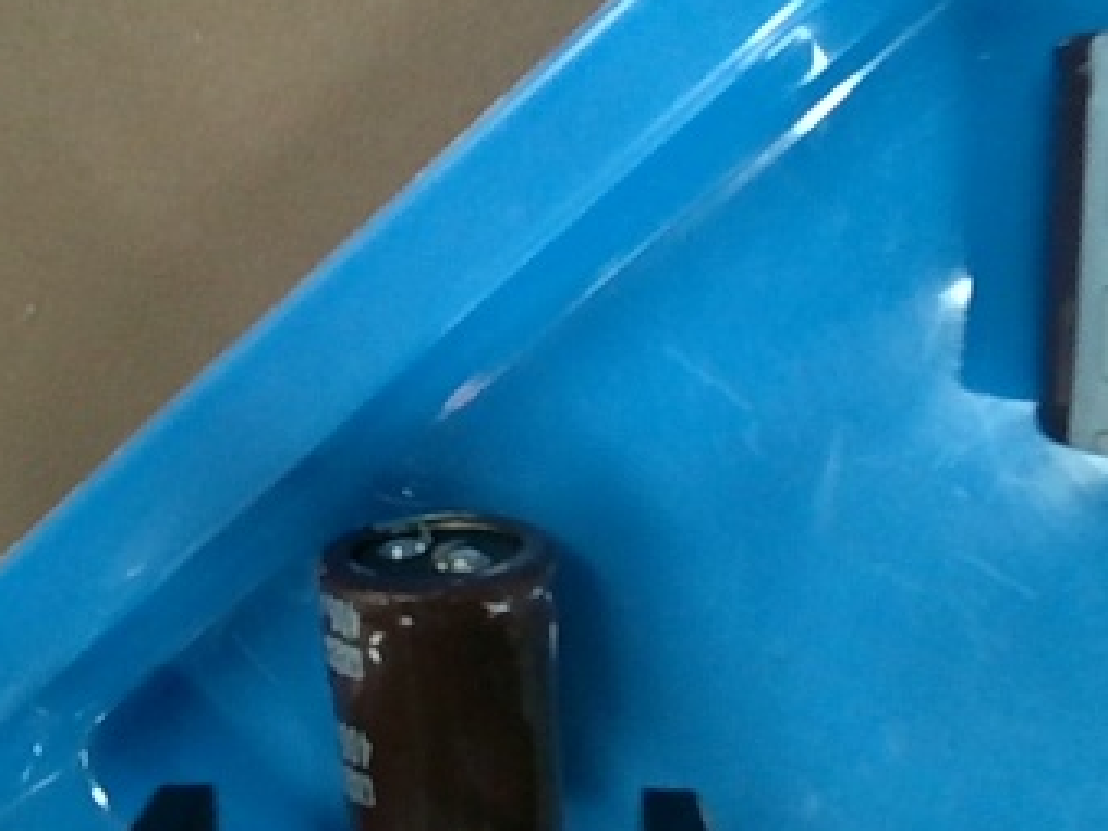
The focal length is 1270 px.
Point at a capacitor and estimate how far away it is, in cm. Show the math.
Location: (439, 616)
Endpoints: (345, 784), (557, 775)
Span in pixels = sqrt((557 - 345)^2 + (784 - 775)^2) = 212 px
True span: about 2.6 cm
Depth = focal length * true span / span in pixels = 1270 * 2.6 / 212 = 15.6 cm
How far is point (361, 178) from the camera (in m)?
0.16
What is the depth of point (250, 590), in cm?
17.2
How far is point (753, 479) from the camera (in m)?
0.17
